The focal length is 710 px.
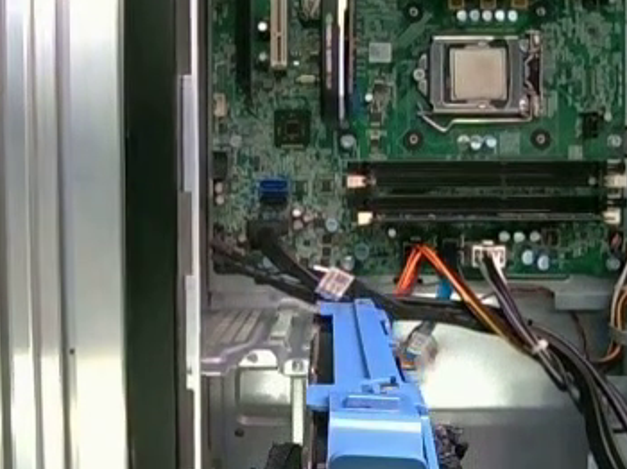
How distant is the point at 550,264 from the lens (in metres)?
0.42

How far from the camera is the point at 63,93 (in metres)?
0.44

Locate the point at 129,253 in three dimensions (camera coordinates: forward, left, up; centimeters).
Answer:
(26.7, 6.9, -0.7)

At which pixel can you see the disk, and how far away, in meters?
[366,389], 0.158 meters

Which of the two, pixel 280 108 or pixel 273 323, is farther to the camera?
pixel 280 108

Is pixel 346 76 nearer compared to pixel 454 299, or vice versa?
pixel 346 76

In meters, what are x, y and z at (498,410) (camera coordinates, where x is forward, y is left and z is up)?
(0.444, -0.115, -0.109)

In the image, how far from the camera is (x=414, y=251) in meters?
0.39

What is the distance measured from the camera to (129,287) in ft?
0.88

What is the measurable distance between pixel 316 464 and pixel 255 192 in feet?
0.96

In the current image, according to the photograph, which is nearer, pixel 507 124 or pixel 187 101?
pixel 187 101

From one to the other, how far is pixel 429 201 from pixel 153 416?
0.21 m

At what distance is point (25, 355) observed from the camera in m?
0.45

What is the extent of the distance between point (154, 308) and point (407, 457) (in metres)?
0.16

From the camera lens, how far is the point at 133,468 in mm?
274

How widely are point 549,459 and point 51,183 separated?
35.6cm

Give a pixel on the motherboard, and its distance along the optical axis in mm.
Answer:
[448, 65], 407 mm

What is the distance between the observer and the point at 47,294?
0.45 m

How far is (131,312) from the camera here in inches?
10.59
